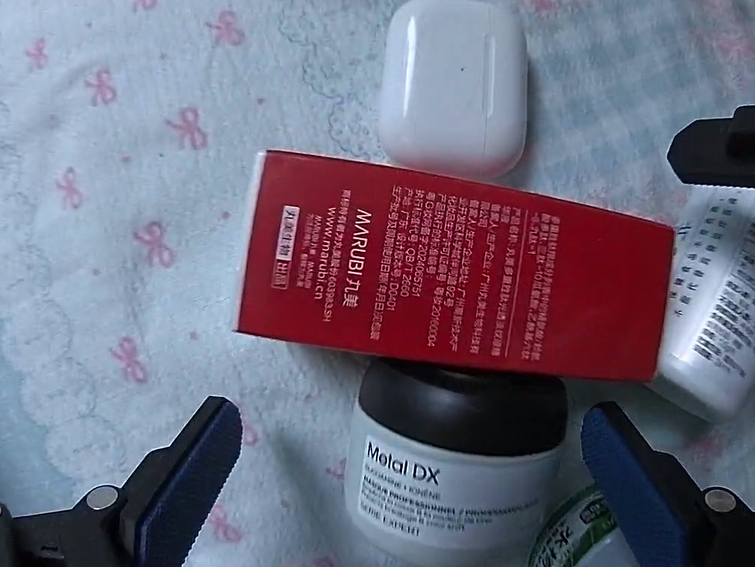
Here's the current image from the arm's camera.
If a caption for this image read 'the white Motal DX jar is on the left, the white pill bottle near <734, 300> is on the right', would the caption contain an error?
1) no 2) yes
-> 1
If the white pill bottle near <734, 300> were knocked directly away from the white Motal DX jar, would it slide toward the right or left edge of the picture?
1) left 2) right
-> 2
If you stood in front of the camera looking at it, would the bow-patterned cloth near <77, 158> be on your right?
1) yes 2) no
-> 1
